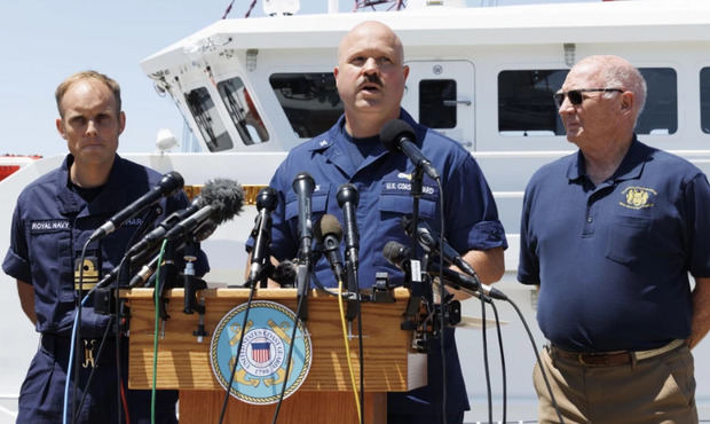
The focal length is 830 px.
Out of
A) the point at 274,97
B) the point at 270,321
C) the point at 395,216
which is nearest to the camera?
the point at 270,321

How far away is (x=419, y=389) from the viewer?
8.55 ft

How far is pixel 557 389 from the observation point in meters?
3.05

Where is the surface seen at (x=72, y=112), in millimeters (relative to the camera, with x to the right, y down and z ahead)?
(-1025, -360, 3021)

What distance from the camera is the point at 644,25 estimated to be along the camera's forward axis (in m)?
6.28

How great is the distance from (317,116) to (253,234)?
14.2 feet

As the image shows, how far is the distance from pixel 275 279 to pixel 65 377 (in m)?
1.06

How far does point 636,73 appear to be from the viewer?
10.2ft

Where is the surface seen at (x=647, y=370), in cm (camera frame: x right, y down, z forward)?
(100, 54, 285)

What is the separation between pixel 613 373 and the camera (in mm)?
2883

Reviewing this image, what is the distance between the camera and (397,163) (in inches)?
113

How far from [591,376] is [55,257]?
1.96 metres

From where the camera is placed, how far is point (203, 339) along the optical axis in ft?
7.21

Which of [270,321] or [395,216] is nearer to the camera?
[270,321]

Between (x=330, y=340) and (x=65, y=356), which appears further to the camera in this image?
(x=65, y=356)

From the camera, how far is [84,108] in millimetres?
3016

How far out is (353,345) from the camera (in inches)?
85.1

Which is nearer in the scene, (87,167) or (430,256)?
(430,256)

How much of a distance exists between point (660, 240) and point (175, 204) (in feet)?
5.72

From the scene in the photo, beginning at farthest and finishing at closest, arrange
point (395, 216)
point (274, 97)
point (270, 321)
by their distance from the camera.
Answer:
point (274, 97)
point (395, 216)
point (270, 321)

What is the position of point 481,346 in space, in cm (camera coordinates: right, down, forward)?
(81, 87, 535)

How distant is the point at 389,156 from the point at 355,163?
13 centimetres

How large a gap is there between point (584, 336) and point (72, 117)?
199 cm
